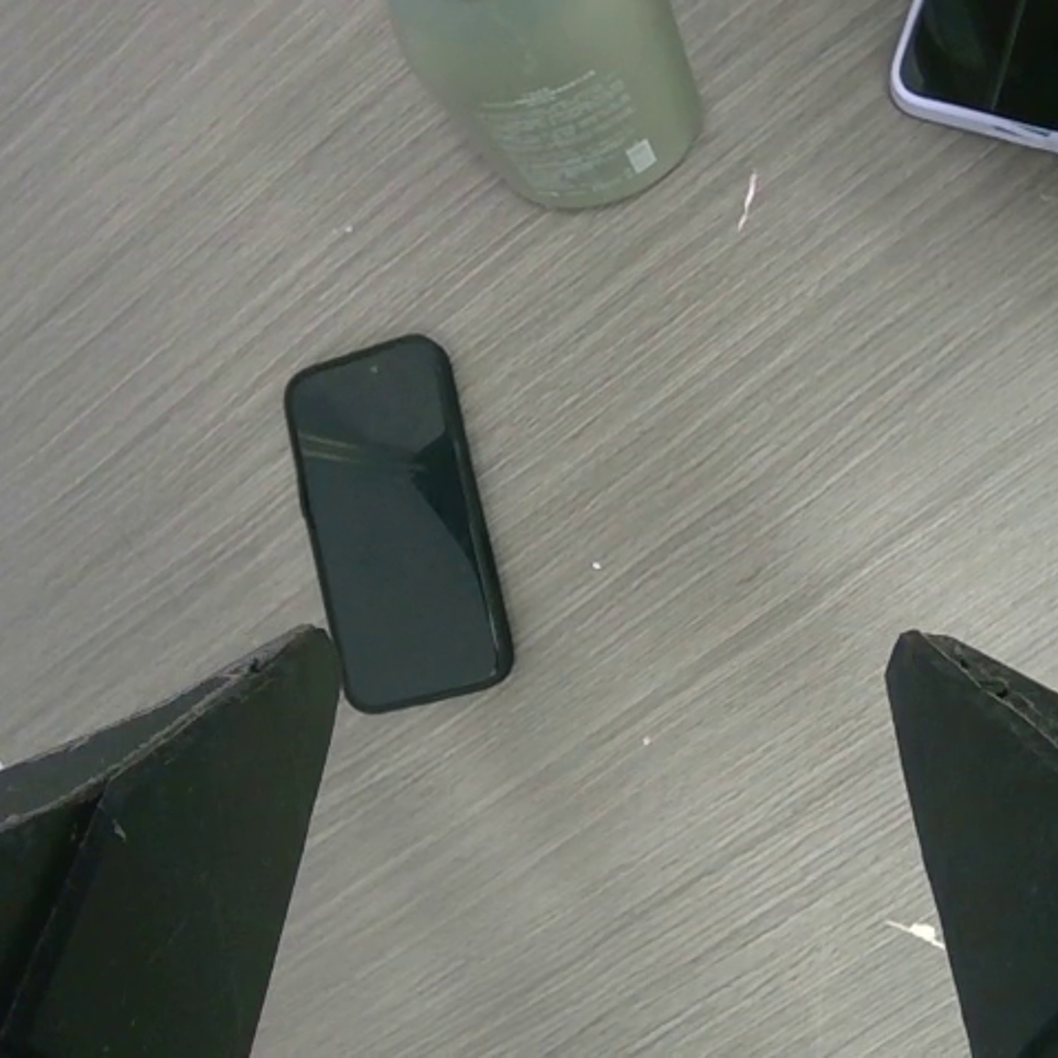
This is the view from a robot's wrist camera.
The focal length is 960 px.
Okay, and how long is the black phone?
0.150 metres end to end.
Range to the black phone?
Estimated at 0.397 metres.
open gripper how much for the black phone?
Maybe 0.076 metres.
